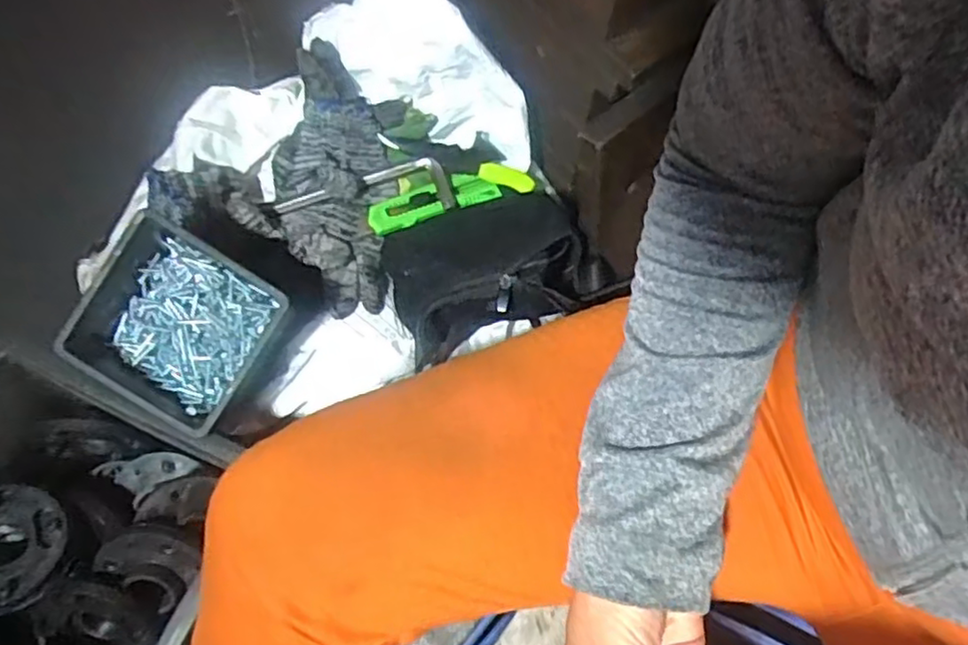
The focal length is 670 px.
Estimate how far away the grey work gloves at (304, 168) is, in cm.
59.2
